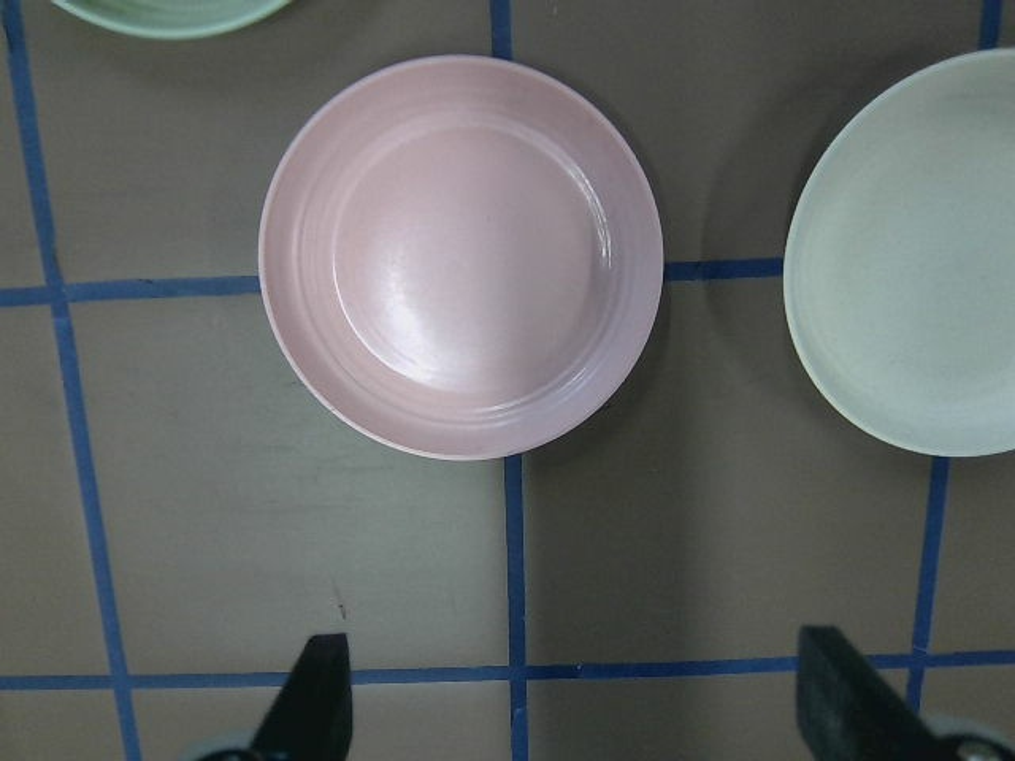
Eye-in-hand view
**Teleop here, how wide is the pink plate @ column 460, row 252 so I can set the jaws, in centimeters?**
20.2 centimeters

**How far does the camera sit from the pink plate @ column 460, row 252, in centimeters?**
38.7 centimeters

